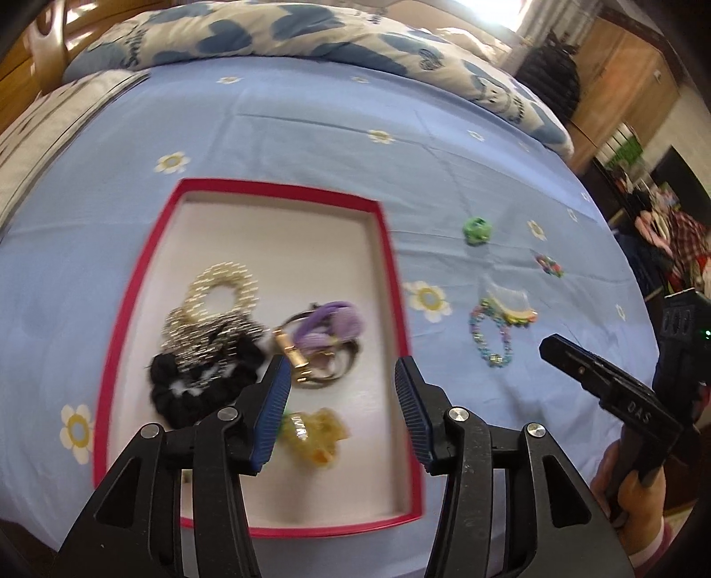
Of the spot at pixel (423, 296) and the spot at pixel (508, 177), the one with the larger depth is the spot at pixel (508, 177).
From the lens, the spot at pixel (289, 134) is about 339 millimetres away.
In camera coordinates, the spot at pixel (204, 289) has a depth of 195 millimetres.
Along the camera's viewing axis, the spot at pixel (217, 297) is 202 millimetres out.
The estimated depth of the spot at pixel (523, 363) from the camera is 246 millimetres.
